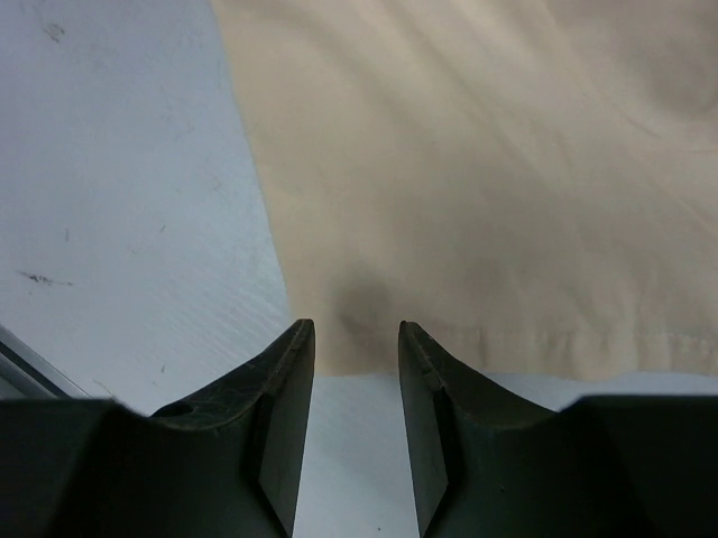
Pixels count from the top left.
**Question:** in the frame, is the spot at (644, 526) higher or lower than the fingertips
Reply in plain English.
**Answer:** The spot at (644, 526) is lower in the frame.

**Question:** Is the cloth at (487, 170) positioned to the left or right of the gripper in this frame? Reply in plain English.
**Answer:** Right for the cloth at (487, 170).

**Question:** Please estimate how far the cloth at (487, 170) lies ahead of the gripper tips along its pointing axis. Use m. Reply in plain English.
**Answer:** 0.040 metres.

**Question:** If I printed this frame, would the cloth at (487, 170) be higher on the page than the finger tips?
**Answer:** Yes.

